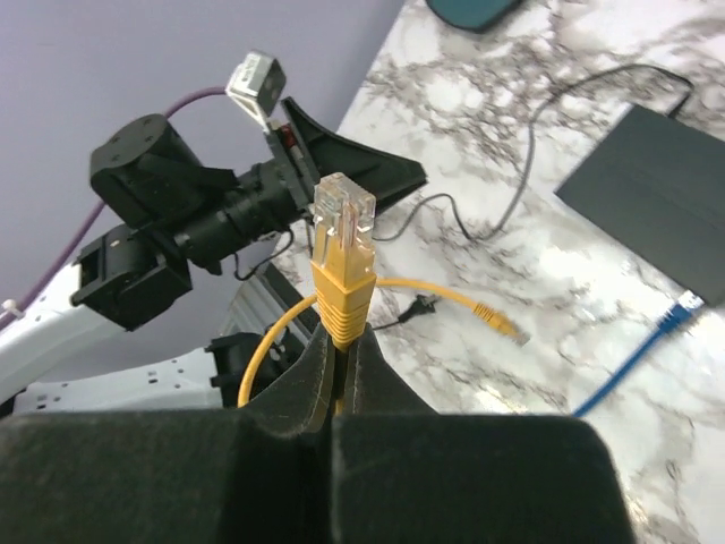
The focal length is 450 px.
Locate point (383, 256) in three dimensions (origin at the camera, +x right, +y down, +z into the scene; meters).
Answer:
(0.023, -0.023, 0.585)

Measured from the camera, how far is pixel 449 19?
589 mm

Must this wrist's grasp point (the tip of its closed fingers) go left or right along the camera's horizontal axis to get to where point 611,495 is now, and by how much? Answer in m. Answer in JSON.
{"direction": "right", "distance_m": 0.023}

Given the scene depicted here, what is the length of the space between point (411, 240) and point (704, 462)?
1.160 feet

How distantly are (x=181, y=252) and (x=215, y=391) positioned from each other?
0.193m

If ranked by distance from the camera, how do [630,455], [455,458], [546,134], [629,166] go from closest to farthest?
1. [455,458]
2. [630,455]
3. [629,166]
4. [546,134]

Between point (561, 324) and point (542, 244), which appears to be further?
point (542, 244)

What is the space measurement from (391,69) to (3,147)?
1.740 feet

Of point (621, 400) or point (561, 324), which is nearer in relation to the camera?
point (621, 400)

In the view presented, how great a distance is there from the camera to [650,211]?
350mm

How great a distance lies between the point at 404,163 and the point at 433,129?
26.3 cm

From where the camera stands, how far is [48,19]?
1.695 ft

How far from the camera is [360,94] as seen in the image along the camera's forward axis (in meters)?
0.723

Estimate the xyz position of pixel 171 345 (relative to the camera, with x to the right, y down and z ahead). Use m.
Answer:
(-0.346, 0.126, 0.790)

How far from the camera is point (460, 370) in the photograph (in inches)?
18.14

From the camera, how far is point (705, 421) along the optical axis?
0.312 m

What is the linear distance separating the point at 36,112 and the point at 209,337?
0.440 m

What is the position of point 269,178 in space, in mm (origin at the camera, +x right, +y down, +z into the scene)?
(-77, -77, 355)

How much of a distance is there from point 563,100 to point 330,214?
45.3 centimetres

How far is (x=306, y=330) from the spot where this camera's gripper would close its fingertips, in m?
0.521

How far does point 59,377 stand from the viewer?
27.52 inches

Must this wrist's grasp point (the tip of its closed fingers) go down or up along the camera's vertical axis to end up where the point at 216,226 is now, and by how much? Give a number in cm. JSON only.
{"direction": "up", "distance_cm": 5.8}

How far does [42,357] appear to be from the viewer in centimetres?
37.2

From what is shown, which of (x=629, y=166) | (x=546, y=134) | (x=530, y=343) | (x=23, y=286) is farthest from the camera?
(x=23, y=286)

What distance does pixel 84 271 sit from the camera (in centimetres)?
36.7

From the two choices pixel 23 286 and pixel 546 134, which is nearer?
pixel 546 134

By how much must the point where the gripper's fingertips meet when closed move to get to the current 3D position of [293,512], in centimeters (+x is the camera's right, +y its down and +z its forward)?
(-0.3, 1.1, -9.3)
